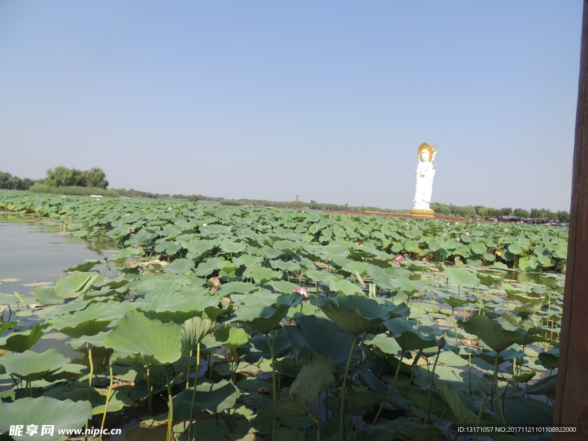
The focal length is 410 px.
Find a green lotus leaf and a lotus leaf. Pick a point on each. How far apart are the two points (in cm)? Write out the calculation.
Green lotus leaf: pixel (299, 393), depth: about 174.3 cm
Lotus leaf: pixel (154, 337), depth: about 191.9 cm
Offset across the image: about 70.7 cm
Depth offset = 191.9 - 174.3 = 17.6 cm
Distance = sqrt(offset across the image^2 + depth offset^2) = sqrt(70.7^2 + 17.6^2) = 72.9 cm
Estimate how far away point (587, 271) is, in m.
1.346
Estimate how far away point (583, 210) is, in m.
1.363
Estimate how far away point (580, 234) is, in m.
1.358
